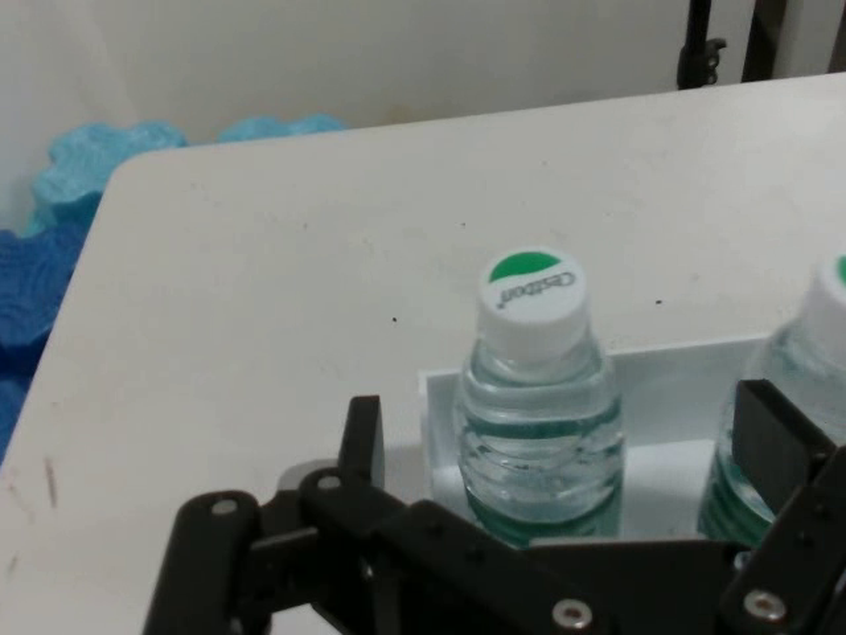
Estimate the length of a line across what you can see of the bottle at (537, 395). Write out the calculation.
Real span ≈ 5.1 cm
Edges: (456, 403), (616, 388)
Apparent span = √((616 - 456)² + (403 - 388)²) = 161 px
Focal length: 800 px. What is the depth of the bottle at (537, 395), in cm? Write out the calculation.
Depth = focal length · real span / apparent span = 800 · 5.1 / 161 = 25.3 cm
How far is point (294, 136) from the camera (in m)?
0.608
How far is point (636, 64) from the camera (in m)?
1.005
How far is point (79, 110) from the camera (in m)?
0.931
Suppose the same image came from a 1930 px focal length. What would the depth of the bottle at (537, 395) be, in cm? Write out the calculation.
Depth = focal length · real span / apparent span = 1930 · 5.1 / 161 = 61.1 cm
